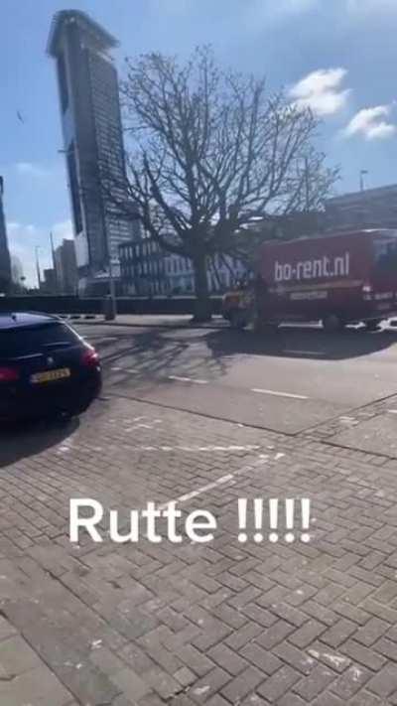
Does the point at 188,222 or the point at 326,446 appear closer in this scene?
the point at 326,446

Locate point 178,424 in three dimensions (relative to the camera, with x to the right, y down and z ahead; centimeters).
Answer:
(-27, 95, 694)

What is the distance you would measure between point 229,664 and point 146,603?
0.72m

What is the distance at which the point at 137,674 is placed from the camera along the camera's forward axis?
2488mm

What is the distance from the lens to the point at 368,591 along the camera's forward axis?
300 cm

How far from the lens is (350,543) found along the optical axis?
3.53 meters

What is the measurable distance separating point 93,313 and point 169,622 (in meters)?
39.0

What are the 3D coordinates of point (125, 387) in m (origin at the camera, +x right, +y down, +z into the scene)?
(-1.40, 0.67, 10.04)

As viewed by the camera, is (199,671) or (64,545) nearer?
(199,671)

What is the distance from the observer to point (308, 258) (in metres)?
17.4

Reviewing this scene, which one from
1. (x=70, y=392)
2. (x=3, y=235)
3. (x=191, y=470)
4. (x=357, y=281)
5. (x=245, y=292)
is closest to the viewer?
(x=191, y=470)

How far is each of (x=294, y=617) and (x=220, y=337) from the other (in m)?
15.2

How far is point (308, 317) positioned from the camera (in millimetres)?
17516

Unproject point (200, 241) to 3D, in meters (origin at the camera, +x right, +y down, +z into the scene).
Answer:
(0.13, -5.64, 26.44)

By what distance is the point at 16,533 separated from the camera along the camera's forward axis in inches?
159

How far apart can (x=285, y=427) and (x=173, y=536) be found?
285 centimetres

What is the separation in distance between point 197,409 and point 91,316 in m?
32.0

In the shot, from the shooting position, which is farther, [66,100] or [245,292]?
[66,100]

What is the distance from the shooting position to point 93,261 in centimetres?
6512

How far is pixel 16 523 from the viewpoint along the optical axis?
422 centimetres

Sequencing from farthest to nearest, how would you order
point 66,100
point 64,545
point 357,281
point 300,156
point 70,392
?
point 66,100
point 300,156
point 357,281
point 70,392
point 64,545

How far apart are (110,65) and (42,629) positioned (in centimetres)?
3511

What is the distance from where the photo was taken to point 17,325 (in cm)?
717
